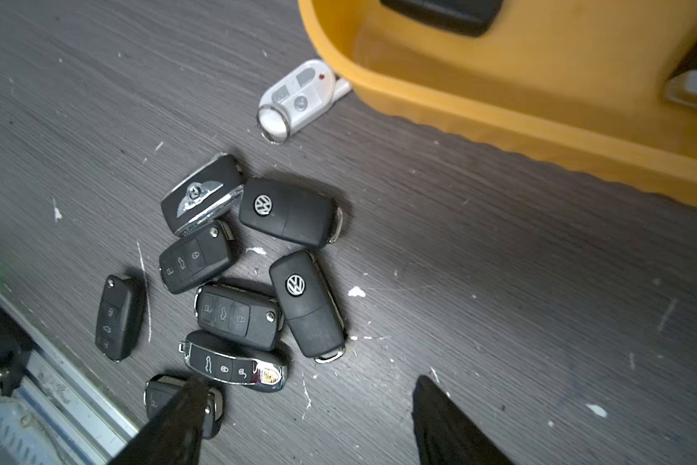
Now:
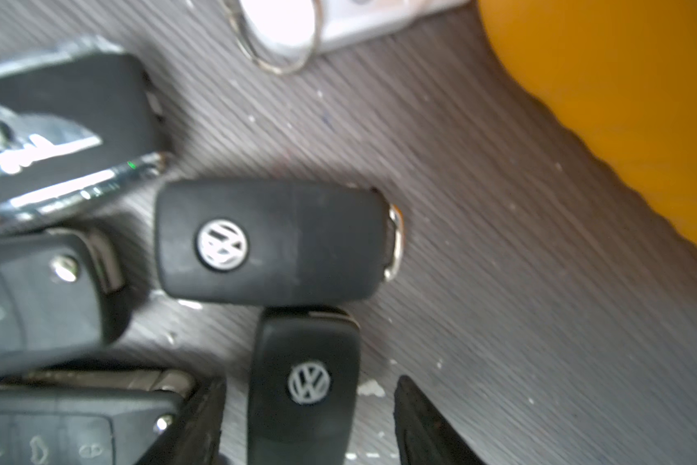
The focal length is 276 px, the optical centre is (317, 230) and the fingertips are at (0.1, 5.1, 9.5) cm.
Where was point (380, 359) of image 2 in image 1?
[357, 272]
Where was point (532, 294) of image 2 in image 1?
[445, 220]
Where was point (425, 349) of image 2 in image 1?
[383, 264]
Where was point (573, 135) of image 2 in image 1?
[428, 126]
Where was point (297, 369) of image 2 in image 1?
[289, 278]
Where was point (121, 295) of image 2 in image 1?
[233, 242]
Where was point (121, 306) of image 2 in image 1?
[233, 246]
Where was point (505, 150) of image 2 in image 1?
[399, 144]
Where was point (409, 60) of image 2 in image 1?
[336, 120]
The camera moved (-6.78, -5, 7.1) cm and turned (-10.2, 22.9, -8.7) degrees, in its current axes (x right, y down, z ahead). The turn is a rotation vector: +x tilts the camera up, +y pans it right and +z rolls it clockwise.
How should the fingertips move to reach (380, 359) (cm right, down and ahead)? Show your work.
In image 1: (357, 272)
Lens distortion: small
Corrected for the turn = (357, 272) rotated by (10.2, -22.9, 8.7) degrees = (242, 220)
Parallax in y = 220 - 359 = -139 px
Pixels from centre = 220 - 230 = -10 px
Depth = (focal length · move down - pixels from centre · move ahead) / parallax = (276 · (-5) - (-10) · 7.1) / (-139) = (-1380 - (-71)) / (-139) = -1309 / (-139) = 9.4 cm
Right of the camera ≈ 2.1 cm
Down from the camera ≈ 4.1 cm
From the fingertips = (right, down, depth) - fingertips = (2.1, 4.1, 9.4) - (0.1, 5.1, 9.5) = (2.0, -1.0, -0.1) cm
Is that point where the fingertips would close? maybe
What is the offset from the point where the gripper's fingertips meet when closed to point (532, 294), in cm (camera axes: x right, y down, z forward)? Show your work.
In image 1: (445, 220)
Lens distortion: small
Corrected for the turn = (445, 220) rotated by (10.2, -22.9, 8.7) degrees = (331, 183)
Parallax in x = 331 - 532 = -201 px
Pixels from centre = 331 - 317 = 14 px
Depth = (focal length · move right - pixels from centre · move ahead) / parallax = (276 · (-6.78) - 14 · 7.1) / (-201) = (-1871.28 - 99.4) / (-201) = -1970.68 / (-201) = 9.8 cm
Right of the camera ≈ 7.7 cm
Down from the camera ≈ 2.1 cm
From the fingertips = (right, down, depth) - fingertips = (7.7, 2.1, 9.8) - (0.1, 5.1, 9.5) = (7.6, -3.0, 0.3) cm
Is that point where the fingertips would close? no
